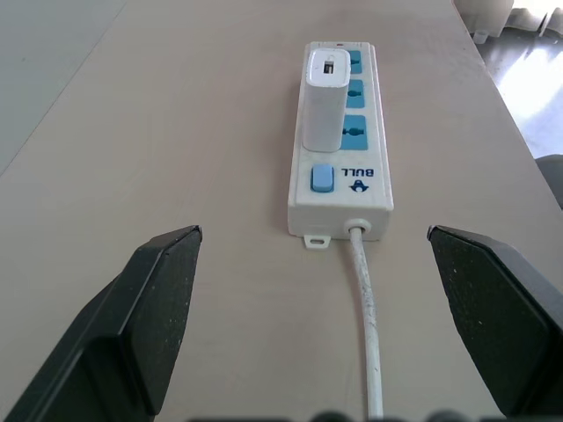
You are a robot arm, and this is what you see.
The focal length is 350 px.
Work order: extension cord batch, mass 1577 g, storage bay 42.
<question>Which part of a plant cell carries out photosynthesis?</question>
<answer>The chloroplast.</answer>
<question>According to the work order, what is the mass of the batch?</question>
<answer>The mass of the batch is 1577 g.</answer>
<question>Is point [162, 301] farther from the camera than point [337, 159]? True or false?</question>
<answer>false</answer>
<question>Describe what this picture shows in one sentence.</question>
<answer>A white power strip with a white charger plugged into it lies on a plain tabletop, with two dark gripper fingers at the lower edges of the view.</answer>
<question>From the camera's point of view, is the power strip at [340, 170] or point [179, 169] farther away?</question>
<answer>point [179, 169]</answer>
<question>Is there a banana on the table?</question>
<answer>No, there isn't.</answer>
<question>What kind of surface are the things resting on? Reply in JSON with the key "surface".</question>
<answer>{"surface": "tabletop"}</answer>
